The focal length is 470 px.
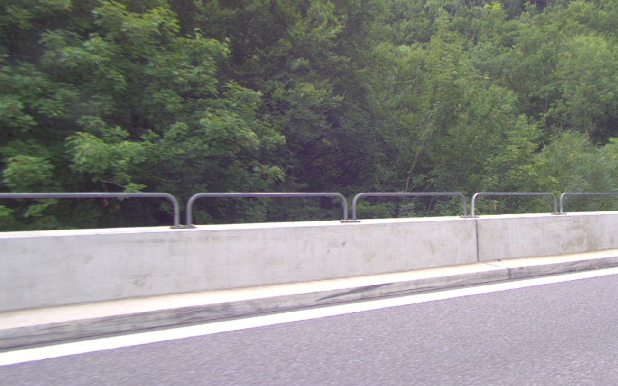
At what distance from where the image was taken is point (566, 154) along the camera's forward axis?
14.7 m

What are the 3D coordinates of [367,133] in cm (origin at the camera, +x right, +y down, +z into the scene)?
(228, -218, 1774)

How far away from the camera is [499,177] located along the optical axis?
1252 cm

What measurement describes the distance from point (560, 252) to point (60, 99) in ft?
28.8

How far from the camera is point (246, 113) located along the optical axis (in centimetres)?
1092

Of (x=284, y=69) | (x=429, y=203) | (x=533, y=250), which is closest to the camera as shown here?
(x=533, y=250)

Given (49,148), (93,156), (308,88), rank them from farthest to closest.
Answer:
(308,88) → (49,148) → (93,156)

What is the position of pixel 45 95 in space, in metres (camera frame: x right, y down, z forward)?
(-4.17, -1.50, 7.62)

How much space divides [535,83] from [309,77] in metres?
53.4

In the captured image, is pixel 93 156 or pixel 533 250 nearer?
pixel 93 156

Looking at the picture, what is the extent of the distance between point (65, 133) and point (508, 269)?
7691 mm

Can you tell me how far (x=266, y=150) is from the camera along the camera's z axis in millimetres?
12804

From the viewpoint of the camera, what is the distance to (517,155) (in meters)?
13.0

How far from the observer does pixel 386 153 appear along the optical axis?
18.9 metres

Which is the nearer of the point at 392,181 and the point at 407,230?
the point at 407,230

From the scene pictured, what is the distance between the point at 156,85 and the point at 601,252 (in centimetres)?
862

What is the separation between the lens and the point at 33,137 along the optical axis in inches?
308

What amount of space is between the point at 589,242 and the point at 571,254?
138 cm

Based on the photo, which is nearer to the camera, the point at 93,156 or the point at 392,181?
the point at 93,156

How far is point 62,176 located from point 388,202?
8.55 metres

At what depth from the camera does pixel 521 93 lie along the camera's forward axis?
58116 mm

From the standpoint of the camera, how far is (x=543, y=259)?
7.51 meters

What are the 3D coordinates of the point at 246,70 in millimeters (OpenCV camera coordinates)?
(-1855, -3516, 14025)
